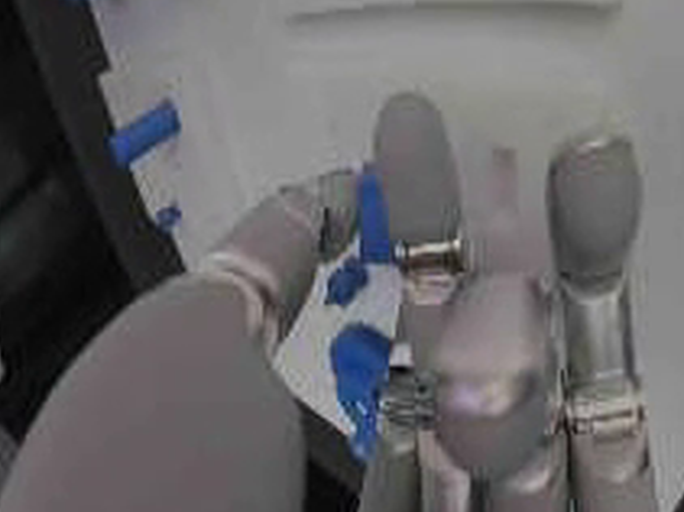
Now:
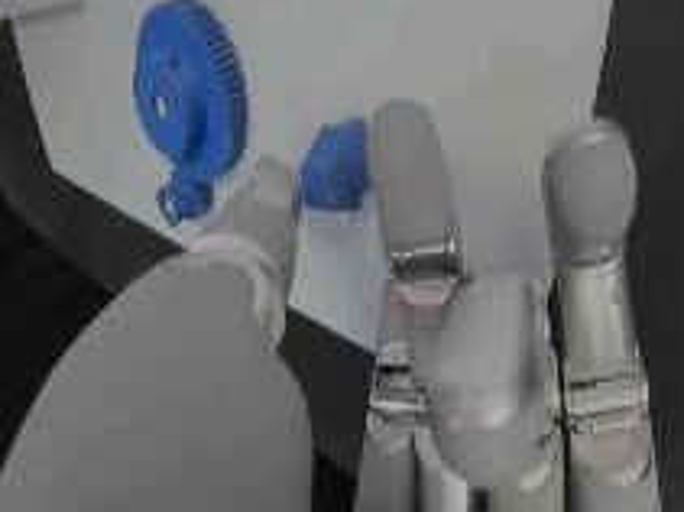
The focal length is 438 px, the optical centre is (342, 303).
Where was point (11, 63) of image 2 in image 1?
[158, 231]
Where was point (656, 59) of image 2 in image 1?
out of view
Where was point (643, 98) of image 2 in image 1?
out of view
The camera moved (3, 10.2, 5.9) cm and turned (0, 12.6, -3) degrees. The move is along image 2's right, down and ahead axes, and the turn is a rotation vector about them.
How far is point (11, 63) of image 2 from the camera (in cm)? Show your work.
Same point in image 1: (158, 231)
Lens distortion: too large to triangulate
Estimated depth ≈ 30.1 cm
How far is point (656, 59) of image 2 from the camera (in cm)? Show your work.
Same point in image 1: out of view, so can't triangulate
Estimated depth ≈ 7.9 cm
